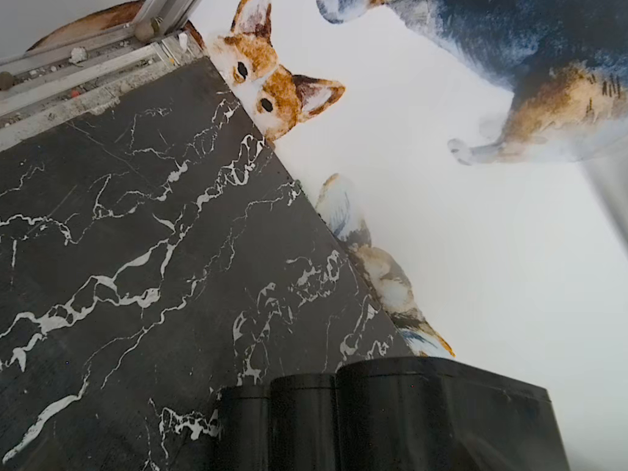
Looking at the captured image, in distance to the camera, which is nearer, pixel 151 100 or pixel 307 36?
pixel 151 100

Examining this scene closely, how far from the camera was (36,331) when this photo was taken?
23.5cm

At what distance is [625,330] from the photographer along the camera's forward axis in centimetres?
47.8

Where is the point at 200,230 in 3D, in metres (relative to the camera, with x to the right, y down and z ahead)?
(-0.104, -0.004, 0.358)

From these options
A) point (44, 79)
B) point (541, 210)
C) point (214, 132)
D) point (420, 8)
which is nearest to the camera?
point (44, 79)

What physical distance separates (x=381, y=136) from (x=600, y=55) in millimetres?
188

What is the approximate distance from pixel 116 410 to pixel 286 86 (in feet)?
1.16

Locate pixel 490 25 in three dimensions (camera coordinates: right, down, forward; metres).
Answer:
(0.148, -0.170, 0.374)

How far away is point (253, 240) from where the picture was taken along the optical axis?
1.330ft

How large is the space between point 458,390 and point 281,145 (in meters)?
0.36

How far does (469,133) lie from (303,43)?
0.19m

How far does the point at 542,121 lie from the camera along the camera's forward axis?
1.315 feet

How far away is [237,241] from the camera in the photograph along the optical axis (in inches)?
15.33

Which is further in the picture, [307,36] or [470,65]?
[307,36]

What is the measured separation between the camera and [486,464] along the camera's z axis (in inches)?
3.53

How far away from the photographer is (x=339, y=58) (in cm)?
43.1

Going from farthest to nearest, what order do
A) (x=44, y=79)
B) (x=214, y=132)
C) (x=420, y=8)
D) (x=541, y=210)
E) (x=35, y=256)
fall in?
(x=541, y=210), (x=214, y=132), (x=420, y=8), (x=44, y=79), (x=35, y=256)

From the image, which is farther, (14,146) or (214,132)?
(214,132)

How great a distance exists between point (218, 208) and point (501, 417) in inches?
10.57

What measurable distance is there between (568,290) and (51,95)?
0.54 m

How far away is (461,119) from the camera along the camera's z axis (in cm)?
42.3

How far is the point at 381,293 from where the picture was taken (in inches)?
22.34

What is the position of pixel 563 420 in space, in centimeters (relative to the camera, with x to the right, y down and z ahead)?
(30.6, 21.7, 56.6)
